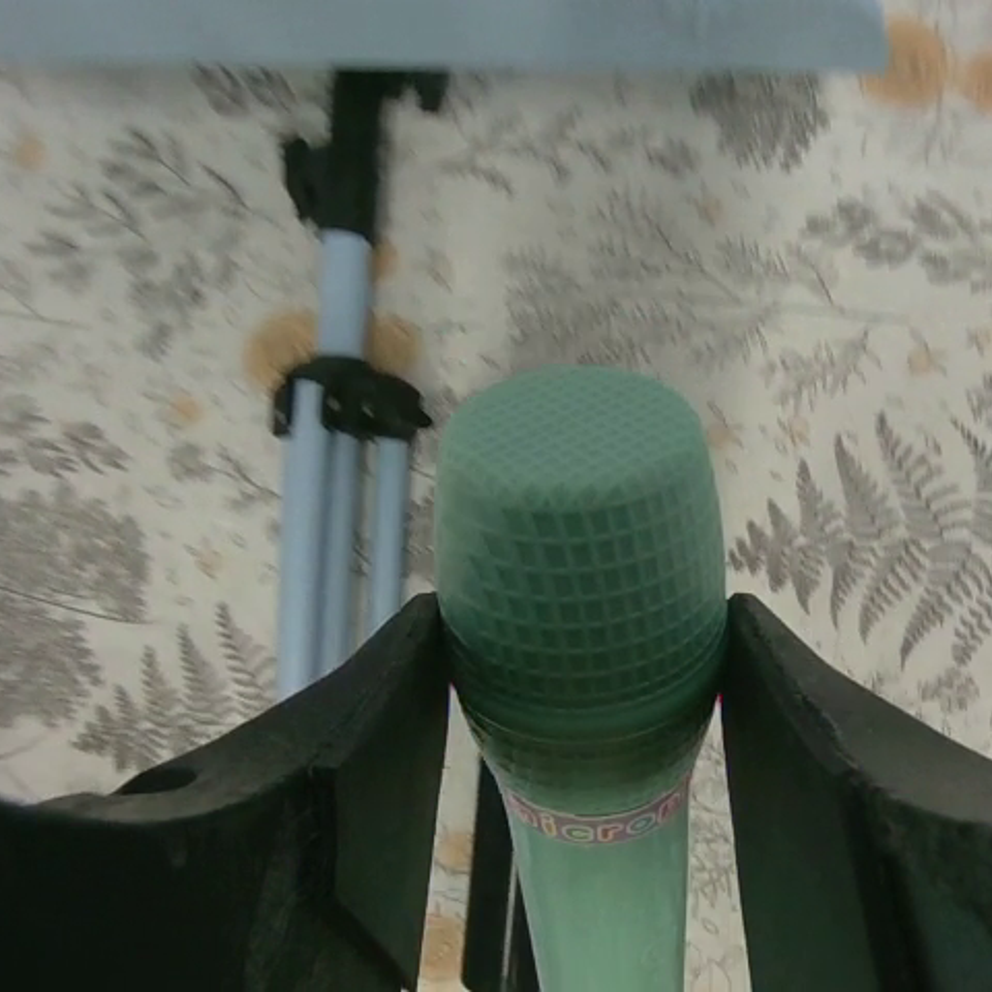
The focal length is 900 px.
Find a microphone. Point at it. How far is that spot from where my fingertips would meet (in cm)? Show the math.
Where the fingertips would meet: at (586, 616), depth: about 14.9 cm
Microphone: at (579, 515), depth: about 10.6 cm
Forward = object depth - fingertip depth = 10.6 - 14.9 = -4.3 cm
Right of the fingertips: about -0.1 cm
Down from the fingertips: about -1.7 cm
Distance = sqrt(forward^2 + right^2 + down^2) = sqrt((-4.3)^2 + (-0.1)^2 + (-1.7)^2) = 4.6 cm
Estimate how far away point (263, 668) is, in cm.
37.5
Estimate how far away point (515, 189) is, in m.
0.382
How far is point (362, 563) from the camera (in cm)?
35.8
